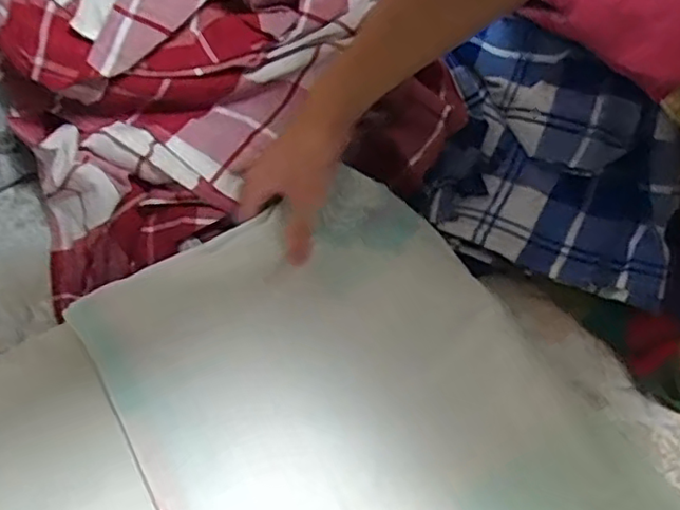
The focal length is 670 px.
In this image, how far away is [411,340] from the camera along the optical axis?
1.815ft

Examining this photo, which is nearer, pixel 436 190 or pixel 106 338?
pixel 106 338

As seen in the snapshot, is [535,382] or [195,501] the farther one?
[535,382]

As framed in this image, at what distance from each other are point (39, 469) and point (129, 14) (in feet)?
1.14

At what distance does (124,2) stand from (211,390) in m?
0.31

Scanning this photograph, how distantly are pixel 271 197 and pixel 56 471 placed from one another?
0.26 metres

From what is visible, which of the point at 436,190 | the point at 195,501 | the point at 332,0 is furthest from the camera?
the point at 436,190

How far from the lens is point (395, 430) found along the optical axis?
1.708ft

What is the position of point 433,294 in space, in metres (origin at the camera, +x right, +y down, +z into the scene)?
(0.079, 0.033, 0.567)

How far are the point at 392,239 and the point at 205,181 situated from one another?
0.531 feet

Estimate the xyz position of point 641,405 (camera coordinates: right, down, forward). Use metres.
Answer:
(0.252, 0.126, 0.560)

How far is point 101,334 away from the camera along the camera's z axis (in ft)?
1.71

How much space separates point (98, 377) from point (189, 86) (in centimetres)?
24.2

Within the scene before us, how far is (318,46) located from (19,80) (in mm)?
250

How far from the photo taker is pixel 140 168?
0.57 metres

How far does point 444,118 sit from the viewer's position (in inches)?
22.47

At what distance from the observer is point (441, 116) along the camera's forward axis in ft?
1.88

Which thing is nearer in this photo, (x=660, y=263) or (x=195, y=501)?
(x=195, y=501)

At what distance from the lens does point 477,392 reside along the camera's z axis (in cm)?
54.1

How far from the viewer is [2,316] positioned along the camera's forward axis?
1.910ft

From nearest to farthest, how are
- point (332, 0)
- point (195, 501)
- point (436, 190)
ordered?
point (195, 501) < point (332, 0) < point (436, 190)

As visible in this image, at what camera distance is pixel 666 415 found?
0.56 m

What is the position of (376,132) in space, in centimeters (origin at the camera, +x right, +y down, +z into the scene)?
(3.2, -10.7, 57.7)
